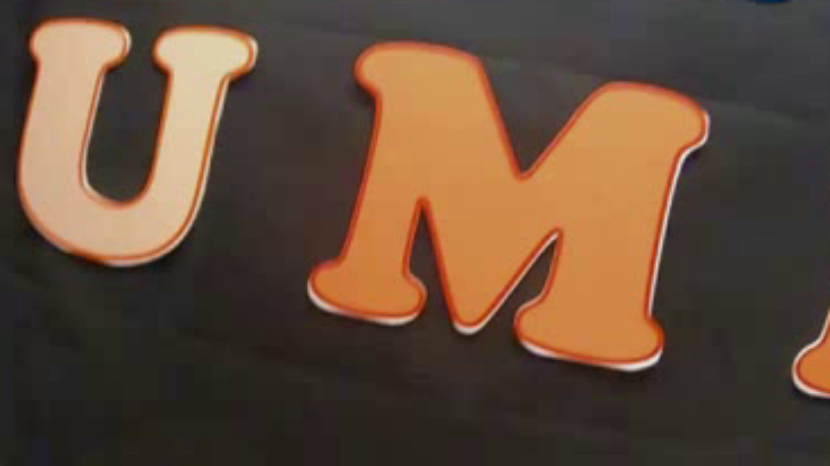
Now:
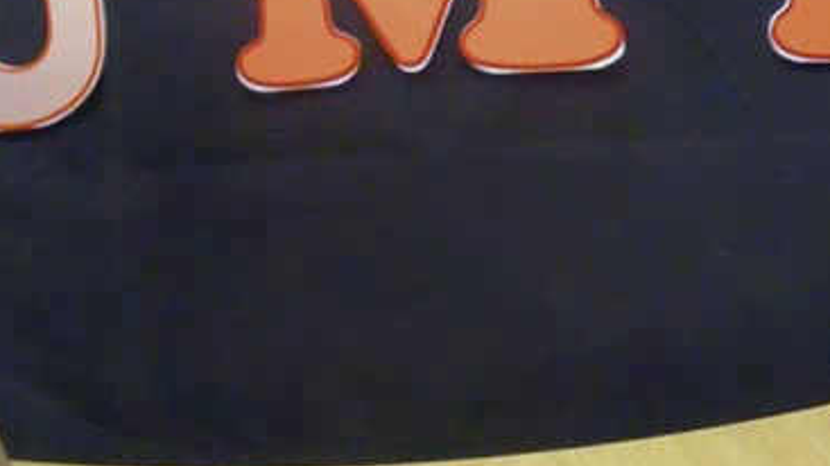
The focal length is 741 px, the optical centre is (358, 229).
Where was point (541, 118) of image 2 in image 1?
[566, 399]
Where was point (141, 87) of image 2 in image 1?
[216, 263]
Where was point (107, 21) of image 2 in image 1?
[205, 192]
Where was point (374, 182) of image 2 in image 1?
[395, 407]
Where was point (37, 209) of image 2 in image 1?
[78, 332]
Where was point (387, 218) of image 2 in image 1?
[395, 441]
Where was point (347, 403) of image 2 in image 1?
out of view
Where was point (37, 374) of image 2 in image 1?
out of view
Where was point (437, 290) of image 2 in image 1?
out of view
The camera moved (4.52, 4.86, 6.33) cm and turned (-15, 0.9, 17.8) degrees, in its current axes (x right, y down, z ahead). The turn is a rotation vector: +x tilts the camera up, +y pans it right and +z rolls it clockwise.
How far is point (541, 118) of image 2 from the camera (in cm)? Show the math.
Match in image 1: (566, 399)
Lens distortion: too large to triangulate
Depth ~ 70.7 cm
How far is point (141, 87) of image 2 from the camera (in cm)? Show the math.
Match in image 1: (216, 263)
Lens distortion: too large to triangulate
Depth ~ 75.9 cm
